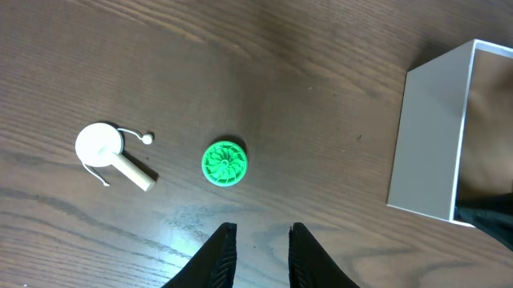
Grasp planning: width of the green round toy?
5.1 centimetres.
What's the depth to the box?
26.5 centimetres.
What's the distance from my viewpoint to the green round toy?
29.7 centimetres.
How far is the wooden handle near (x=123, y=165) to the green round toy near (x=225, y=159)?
11.5 centimetres.
